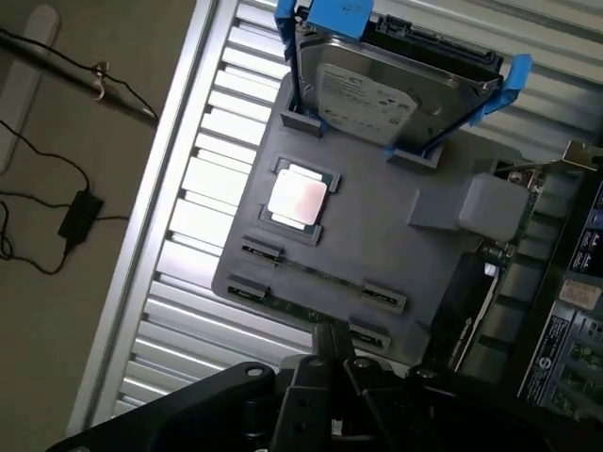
Question: How far would I have to move to get from the hard drive near [367, 89] to the point at [590, 373] in a straight line? Give it in meters.
Answer: 0.264 m

Question: Can you tell how far the hard drive near [367, 89] is from the camera? Give it in meters.
Answer: 0.211 m

Question: Report the depth value at the point at [573, 227]. Give it in meters.
Answer: 0.301 m

Question: Has the table near [189, 201] got more than 0.2 m of space between it and the camera? Answer yes or no.
Answer: yes

Question: Compute the depth of the point at [273, 309] in camera coordinates. Give it in meters.
Answer: 0.325 m

Question: Camera-to-ram near [316, 273] range? Give it in meters.
Answer: 0.323 m

Question: Which is closer to the camera if you compare the point at [455, 367] and the holder near [377, 255]?
Answer: the point at [455, 367]

